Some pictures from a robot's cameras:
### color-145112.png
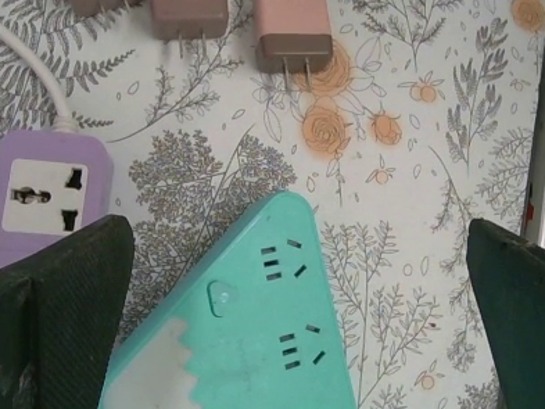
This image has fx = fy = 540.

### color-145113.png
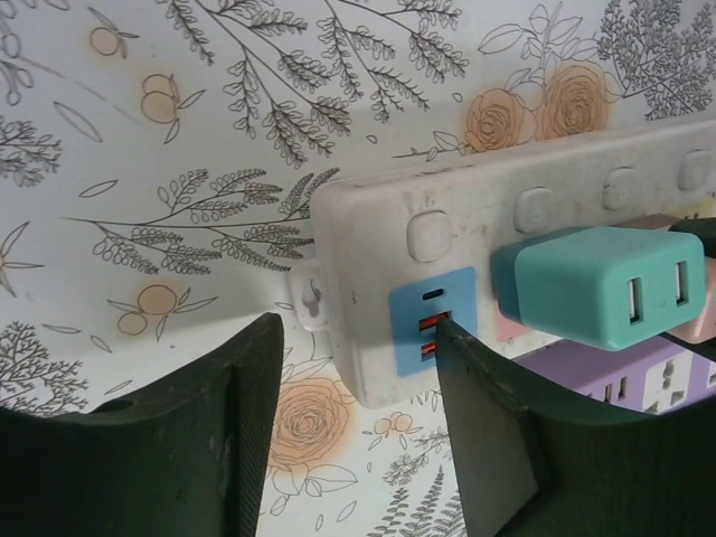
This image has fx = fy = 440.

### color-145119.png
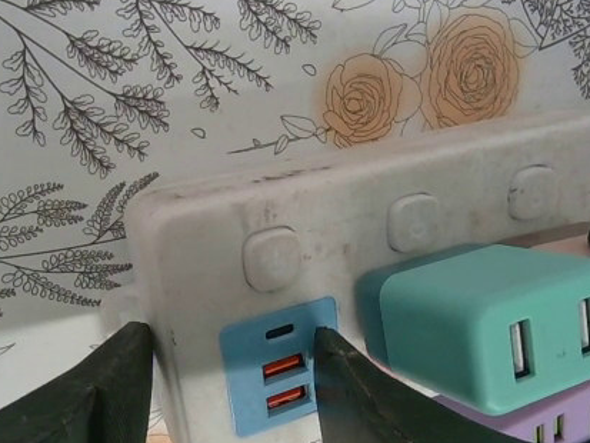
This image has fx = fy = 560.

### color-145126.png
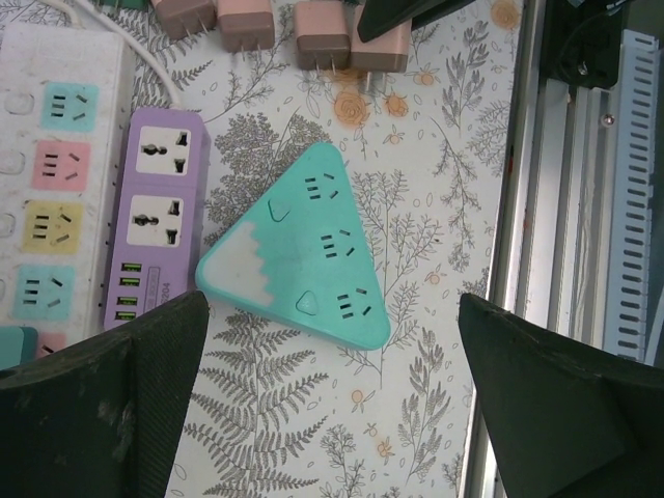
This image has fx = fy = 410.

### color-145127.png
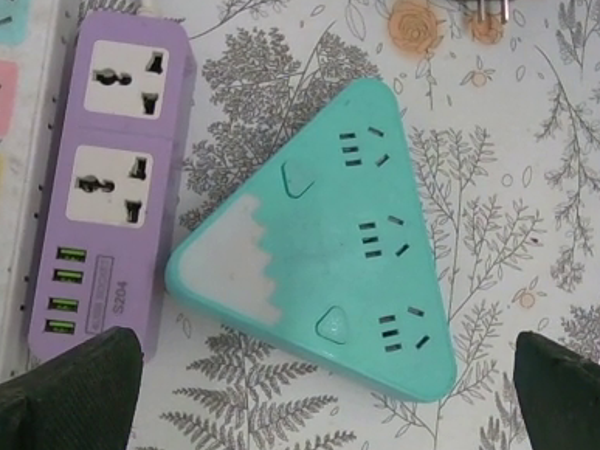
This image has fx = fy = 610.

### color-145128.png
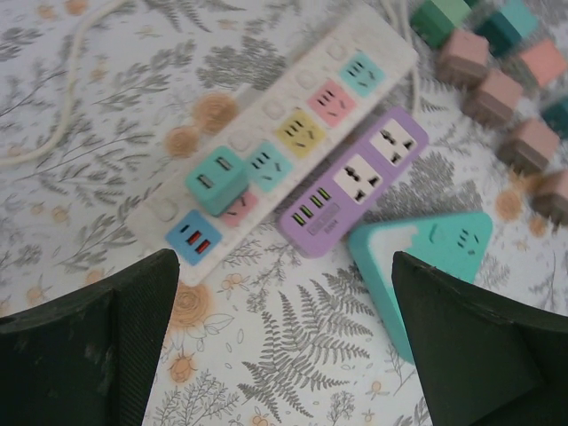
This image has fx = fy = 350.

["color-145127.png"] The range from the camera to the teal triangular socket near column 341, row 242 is 265 millimetres.
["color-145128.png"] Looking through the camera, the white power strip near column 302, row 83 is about 309 millimetres away.
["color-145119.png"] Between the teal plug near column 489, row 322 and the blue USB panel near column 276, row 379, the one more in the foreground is the teal plug.
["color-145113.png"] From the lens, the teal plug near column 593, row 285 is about 114 millimetres away.
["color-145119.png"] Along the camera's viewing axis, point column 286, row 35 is 162 millimetres out.
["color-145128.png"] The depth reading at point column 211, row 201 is 239 millimetres.
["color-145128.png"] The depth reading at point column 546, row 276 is 351 millimetres.
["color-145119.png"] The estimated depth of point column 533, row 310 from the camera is 117 millimetres.
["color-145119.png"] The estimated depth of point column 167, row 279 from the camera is 128 millimetres.
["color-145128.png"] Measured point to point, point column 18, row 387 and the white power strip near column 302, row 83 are 295 millimetres apart.
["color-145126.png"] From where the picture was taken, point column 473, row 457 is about 303 millimetres away.
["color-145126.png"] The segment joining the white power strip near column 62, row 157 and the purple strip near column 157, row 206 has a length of 71 millimetres.
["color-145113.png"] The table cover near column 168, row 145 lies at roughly 132 millimetres from the camera.
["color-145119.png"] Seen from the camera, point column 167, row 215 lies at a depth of 127 millimetres.
